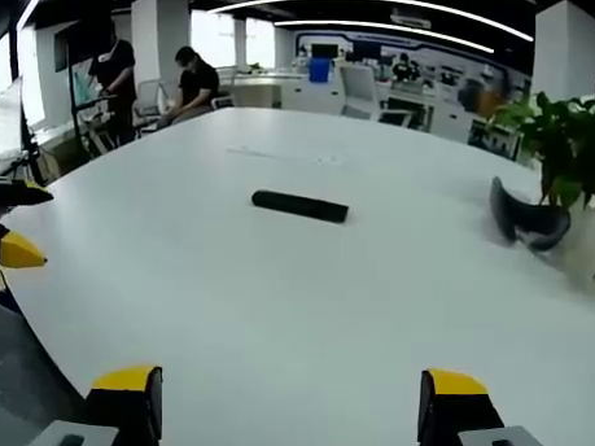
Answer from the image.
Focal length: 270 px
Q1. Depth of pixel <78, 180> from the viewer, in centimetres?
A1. about 55.1 centimeters

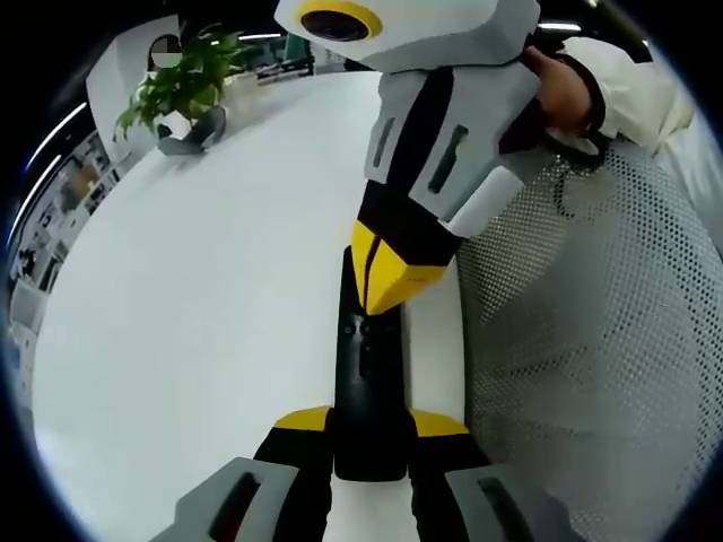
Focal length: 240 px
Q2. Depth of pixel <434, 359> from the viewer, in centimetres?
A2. about 14.0 centimeters

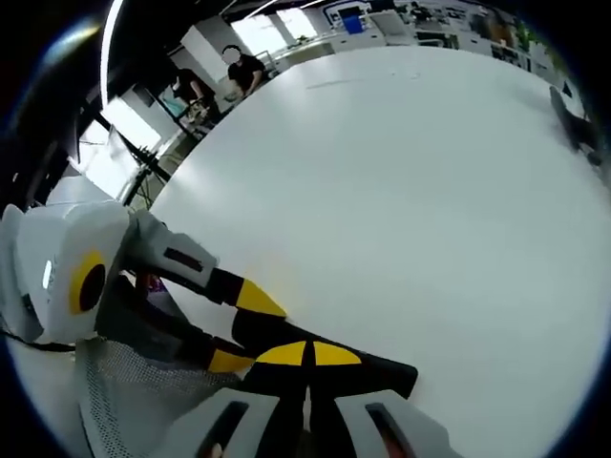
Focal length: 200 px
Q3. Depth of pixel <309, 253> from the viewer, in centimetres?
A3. about 18.3 centimeters

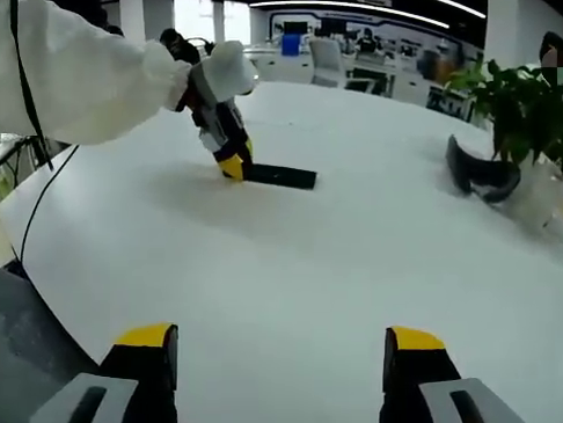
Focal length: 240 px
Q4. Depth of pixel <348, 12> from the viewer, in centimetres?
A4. about 355.2 centimeters

